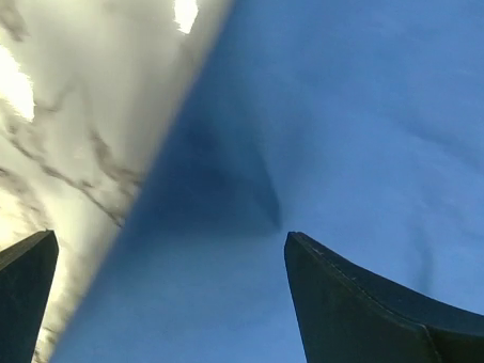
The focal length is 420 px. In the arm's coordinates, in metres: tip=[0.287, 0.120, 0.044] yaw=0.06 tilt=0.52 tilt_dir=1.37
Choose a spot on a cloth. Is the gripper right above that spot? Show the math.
Cloth: at (354, 115)
Spot straight below the gripper: (162, 212)
Error right in the image ≈ 0.077 m
Error up in the image ≈ 0.038 m
Image right, in the arm's axes = (cos(yaw), sin(yaw)) = (cos(0.06), sin(0.06)) = (0.998, 0.060)
Image up, in the arm's axes = (-sin(yaw), cos(yaw)) = (-0.060, 0.998)
Move = error right × image right + error up × image up = 0.077 × (0.998, 0.060) + 0.038 × (-0.060, 0.998) = (0.075, 0.043) m
Target = tip + move = (0.287, 0.120) + (0.075, 0.043) = (0.362, 0.163) m
Distance to move = √(0.075² + 0.043²) = 0.086 m
Lined up (within 0.02 m)? 0.086 ≥ 0.02, so no
